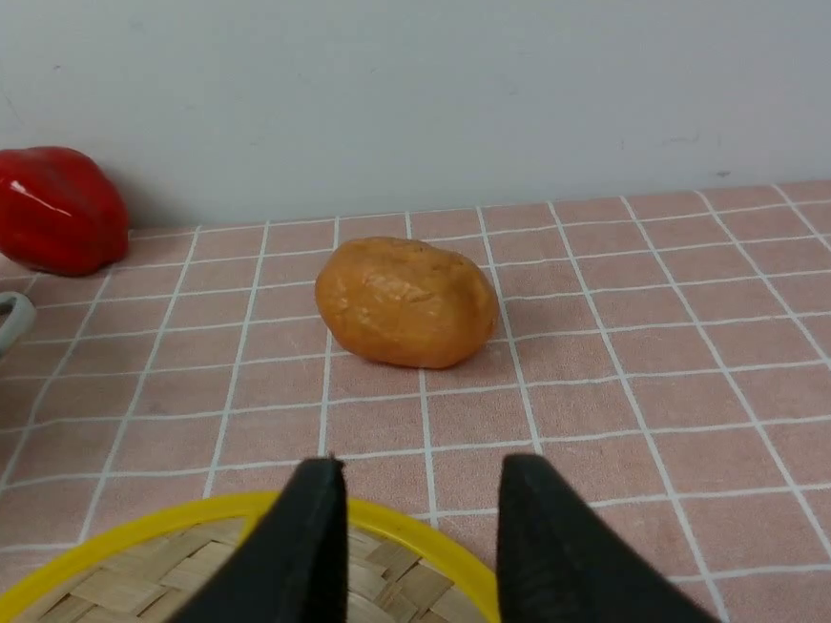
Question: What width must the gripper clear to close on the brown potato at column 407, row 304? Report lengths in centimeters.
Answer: 5.5

